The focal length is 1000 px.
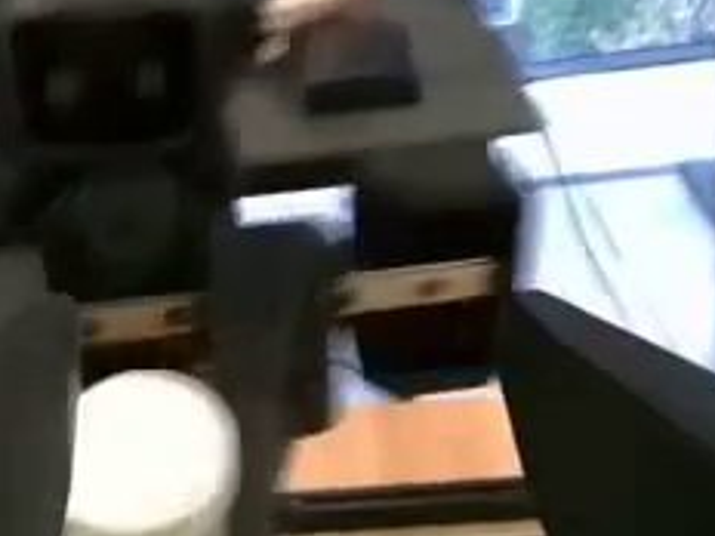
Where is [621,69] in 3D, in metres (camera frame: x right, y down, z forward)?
(0.938, -0.729, 3.725)

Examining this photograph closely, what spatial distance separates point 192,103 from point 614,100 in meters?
3.441

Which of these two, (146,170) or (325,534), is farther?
(325,534)

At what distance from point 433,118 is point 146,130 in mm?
725

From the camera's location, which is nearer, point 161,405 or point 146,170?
point 161,405

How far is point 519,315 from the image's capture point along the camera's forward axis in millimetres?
107

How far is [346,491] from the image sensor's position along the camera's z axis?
69.8 cm

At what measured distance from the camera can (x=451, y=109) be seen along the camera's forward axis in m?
0.949

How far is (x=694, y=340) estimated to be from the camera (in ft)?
7.552

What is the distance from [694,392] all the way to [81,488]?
0.083 meters

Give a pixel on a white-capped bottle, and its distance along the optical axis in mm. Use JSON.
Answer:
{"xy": [155, 503], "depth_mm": 134}

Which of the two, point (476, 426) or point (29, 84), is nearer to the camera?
point (29, 84)

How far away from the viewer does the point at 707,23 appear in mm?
3626

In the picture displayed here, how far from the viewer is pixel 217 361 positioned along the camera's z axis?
198 millimetres

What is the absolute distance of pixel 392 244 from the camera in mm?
228

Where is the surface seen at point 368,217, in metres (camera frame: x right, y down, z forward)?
(0.002, -0.012, 0.228)

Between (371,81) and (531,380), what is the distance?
865mm

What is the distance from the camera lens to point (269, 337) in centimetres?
19.9
